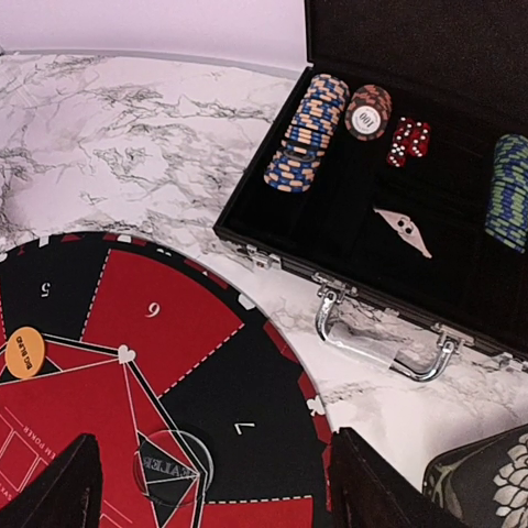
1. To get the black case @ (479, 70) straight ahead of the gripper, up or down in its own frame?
up
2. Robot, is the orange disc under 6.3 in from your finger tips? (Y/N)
N
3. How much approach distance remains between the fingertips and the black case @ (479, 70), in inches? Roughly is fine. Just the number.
9
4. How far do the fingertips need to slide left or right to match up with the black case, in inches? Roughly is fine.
right by 9
